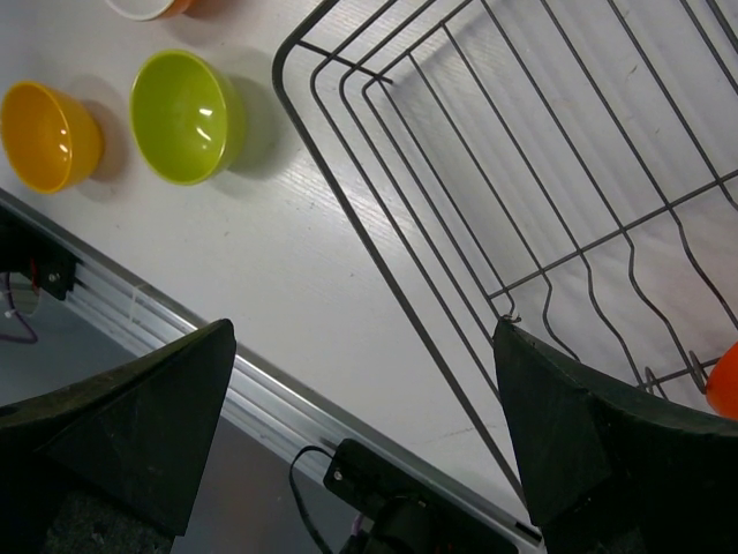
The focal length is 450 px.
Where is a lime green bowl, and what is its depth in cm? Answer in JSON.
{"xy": [185, 115], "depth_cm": 42.3}
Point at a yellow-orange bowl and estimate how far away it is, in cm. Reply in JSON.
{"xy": [50, 135], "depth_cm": 50.0}
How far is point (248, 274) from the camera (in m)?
0.470
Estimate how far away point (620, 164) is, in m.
0.313
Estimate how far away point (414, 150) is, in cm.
37.0
